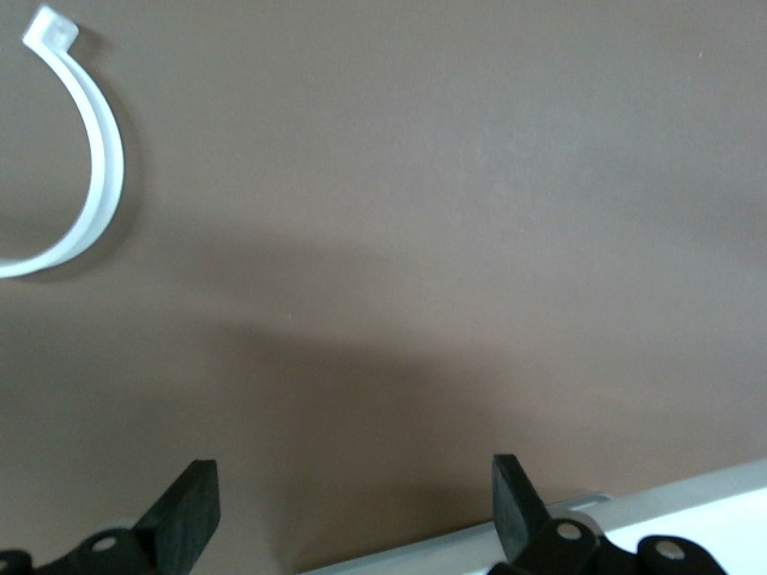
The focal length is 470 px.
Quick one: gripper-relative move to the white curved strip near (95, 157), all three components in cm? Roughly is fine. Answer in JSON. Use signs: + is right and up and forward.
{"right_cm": -17, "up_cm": 14, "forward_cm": 13}

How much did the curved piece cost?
Can't tell from the photo.

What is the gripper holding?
Nothing is visible between its black fingers.

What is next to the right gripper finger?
A pale, straight-edged object is next to, and partly behind, the right finger.

